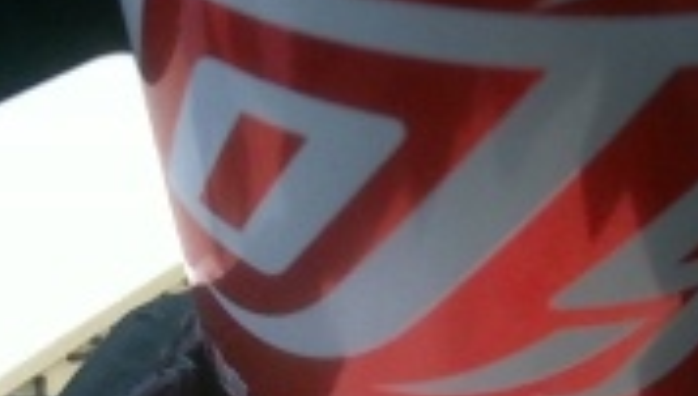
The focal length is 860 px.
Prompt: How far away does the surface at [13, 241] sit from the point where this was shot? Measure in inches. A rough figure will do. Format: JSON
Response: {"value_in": 19}

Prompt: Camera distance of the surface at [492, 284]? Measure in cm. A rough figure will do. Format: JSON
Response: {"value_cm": 5}

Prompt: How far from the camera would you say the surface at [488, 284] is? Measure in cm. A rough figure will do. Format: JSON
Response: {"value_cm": 5}

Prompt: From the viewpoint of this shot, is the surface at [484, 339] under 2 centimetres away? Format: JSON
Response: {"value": false}

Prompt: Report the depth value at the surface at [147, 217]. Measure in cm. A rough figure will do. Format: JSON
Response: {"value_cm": 49}

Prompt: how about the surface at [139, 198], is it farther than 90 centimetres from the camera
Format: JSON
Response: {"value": false}

